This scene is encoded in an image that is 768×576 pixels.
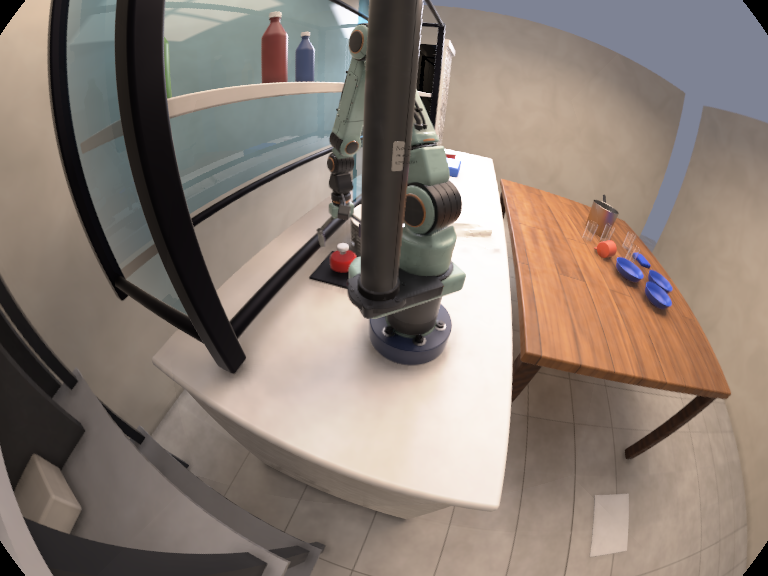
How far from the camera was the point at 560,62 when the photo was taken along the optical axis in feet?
6.628

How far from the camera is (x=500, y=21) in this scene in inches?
77.05

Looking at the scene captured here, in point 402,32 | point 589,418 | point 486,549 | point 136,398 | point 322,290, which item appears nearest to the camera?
point 402,32

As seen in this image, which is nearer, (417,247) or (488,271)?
(417,247)

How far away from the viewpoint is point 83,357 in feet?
1.995

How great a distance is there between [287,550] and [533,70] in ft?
13.741

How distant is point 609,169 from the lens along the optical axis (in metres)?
2.555

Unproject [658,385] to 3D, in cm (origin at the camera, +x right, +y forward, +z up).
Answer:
(93.7, 56.9, -33.3)

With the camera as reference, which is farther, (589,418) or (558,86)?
(558,86)

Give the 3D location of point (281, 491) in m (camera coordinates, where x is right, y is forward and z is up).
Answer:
(-0.448, 0.926, -0.889)

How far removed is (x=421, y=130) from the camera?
33.8 cm

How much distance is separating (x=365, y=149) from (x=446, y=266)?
23.4 cm

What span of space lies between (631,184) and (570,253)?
308.3 cm

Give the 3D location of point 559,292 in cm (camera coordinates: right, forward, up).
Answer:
(65.1, 88.7, -1.7)

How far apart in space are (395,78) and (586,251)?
4.647 feet

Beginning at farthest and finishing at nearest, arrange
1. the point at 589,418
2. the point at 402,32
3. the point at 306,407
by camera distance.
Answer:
the point at 589,418 → the point at 306,407 → the point at 402,32

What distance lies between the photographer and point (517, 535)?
773 millimetres

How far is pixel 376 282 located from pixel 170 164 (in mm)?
305

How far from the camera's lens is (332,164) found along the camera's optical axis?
530 mm

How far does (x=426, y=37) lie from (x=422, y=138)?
3.532m

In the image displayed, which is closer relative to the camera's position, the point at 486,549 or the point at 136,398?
the point at 486,549

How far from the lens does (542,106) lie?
2470 mm

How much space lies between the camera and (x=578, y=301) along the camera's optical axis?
33.61 inches
